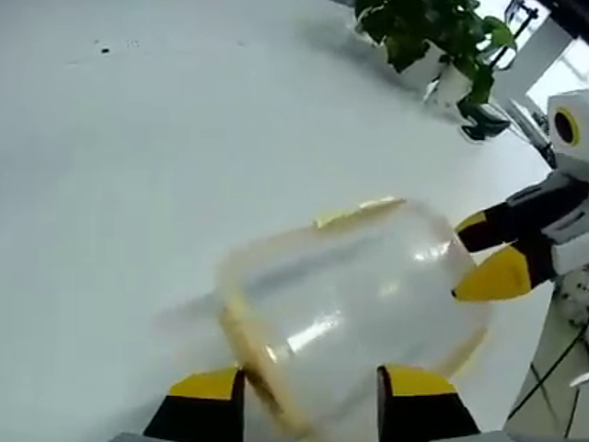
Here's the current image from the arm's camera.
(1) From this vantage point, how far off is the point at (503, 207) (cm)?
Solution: Somewhere near 20.7 cm.
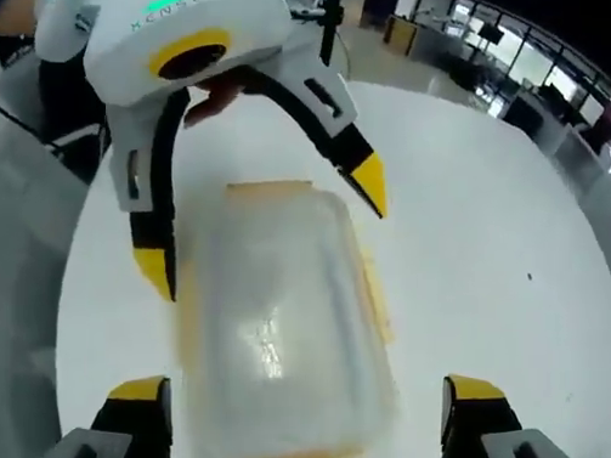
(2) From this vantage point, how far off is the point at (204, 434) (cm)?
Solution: Somewhere near 13.6 cm.
